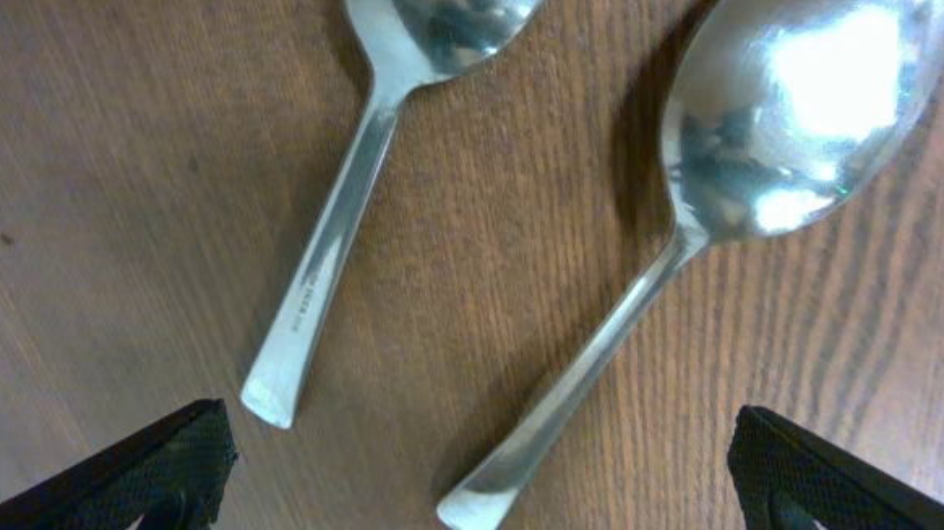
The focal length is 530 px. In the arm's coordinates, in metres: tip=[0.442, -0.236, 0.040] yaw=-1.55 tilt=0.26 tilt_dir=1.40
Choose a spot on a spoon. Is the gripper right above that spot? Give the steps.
Spoon: pixel (811, 67)
Going straight down, the gripper lands at: (521, 307)
Gap right in the picture ≈ 0.052 m
Gap up in the picture ≈ 0.061 m
Picture right, in the arm's axes = (cos(yaw), sin(yaw)) = (cos(-1.55), sin(-1.55)) = (0.021, -1.000)
Picture up, in the arm's axes = (-sin(yaw), cos(yaw)) = (1.000, 0.021)
Move = gap right · picture right + gap up · picture up = 0.052 · (0.021, -1.000) + 0.061 · (1.000, 0.021) = (0.062, -0.051) m
New position = tip + move = (0.442, -0.236) + (0.062, -0.051) = (0.504, -0.287) m
Distance to move = √(0.062² + (-0.051)²) = 0.080 m
Lined up (within 0.02 m)? 0.080 ≥ 0.02, so no
